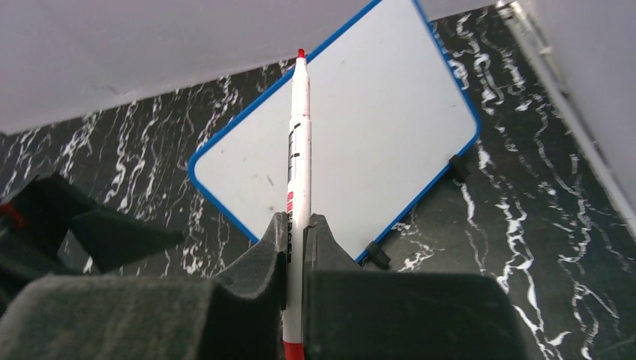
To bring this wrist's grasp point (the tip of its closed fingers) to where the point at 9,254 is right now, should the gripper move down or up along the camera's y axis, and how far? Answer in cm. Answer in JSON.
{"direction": "down", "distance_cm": 2.1}

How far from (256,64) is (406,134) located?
391mm

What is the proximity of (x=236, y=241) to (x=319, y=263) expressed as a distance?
39.4 centimetres

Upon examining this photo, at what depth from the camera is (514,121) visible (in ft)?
1.436

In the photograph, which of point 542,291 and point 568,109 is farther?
point 568,109

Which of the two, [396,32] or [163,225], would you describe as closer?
[396,32]

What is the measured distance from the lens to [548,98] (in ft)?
1.448

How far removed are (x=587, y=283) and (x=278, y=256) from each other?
38.1cm

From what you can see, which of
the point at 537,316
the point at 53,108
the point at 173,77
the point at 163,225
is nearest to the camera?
the point at 537,316

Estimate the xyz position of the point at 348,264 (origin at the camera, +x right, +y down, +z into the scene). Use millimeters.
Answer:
(8, 21, 86)

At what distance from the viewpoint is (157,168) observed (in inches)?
22.45

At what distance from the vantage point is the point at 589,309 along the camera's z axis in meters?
0.319

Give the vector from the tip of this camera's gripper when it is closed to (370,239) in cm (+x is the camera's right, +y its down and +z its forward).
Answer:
(6.9, 4.8, 23.0)

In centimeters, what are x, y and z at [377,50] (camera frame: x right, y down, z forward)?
(6.1, -13.7, 33.5)

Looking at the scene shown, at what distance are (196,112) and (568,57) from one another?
2.001ft

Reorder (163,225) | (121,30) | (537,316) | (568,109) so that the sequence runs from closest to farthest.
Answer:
(537,316) → (568,109) → (163,225) → (121,30)

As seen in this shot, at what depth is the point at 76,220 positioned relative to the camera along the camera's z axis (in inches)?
10.67

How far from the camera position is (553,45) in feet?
1.581

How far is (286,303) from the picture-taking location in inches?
3.96

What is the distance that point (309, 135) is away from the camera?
0.139 meters

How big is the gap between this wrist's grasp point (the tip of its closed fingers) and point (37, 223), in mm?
217

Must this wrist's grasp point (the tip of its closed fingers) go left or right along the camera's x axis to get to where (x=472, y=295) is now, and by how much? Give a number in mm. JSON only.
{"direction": "right", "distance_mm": 24}

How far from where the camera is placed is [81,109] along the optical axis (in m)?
0.717

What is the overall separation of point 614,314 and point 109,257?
18.93 inches

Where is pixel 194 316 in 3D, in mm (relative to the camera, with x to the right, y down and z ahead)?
(-13, 14, 35)

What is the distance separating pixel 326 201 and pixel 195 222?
24.7 centimetres

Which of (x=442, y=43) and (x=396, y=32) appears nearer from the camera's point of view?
(x=396, y=32)
